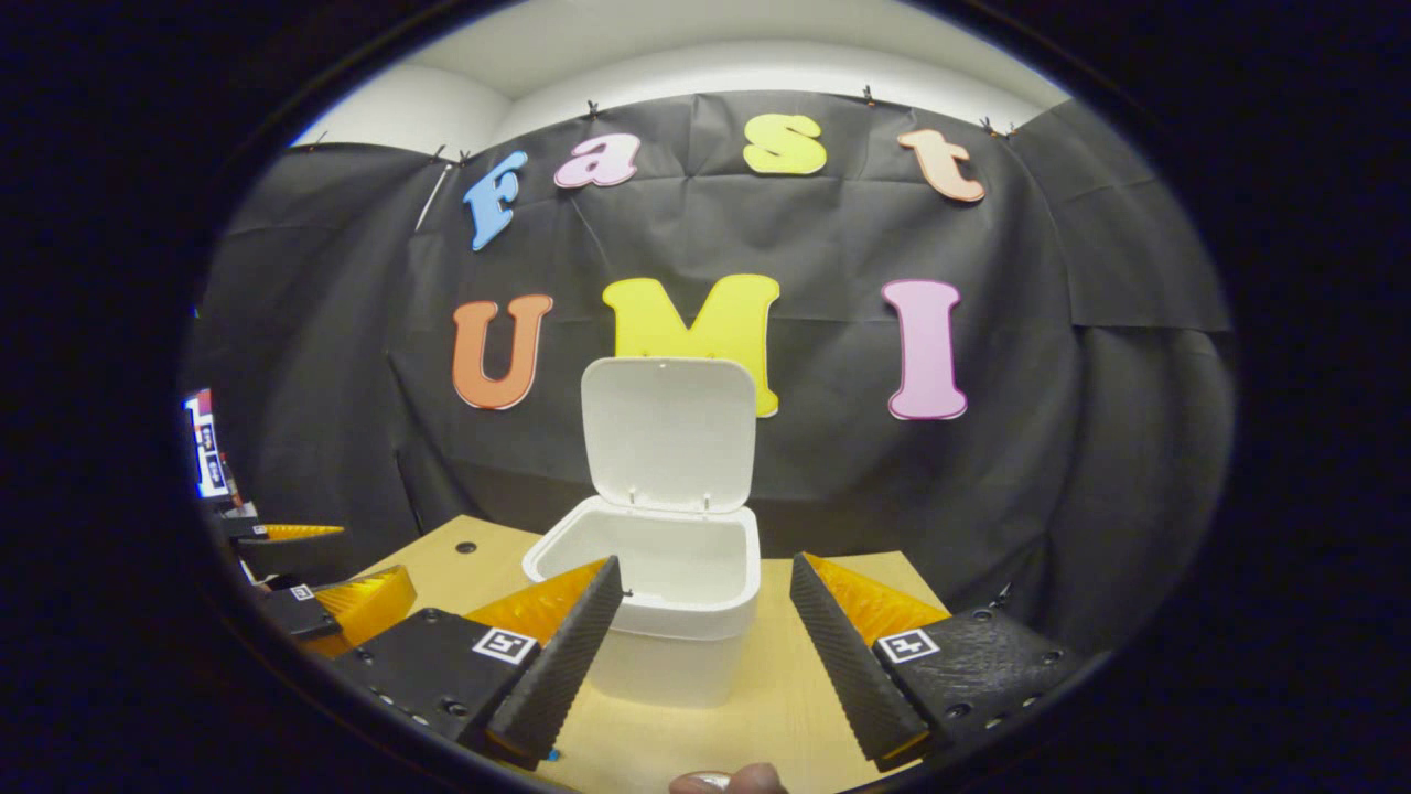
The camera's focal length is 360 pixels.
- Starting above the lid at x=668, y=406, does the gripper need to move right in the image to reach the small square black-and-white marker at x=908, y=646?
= yes
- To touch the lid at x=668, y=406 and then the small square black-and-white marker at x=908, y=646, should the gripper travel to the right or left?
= right
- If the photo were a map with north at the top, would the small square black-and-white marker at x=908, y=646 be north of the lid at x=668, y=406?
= no
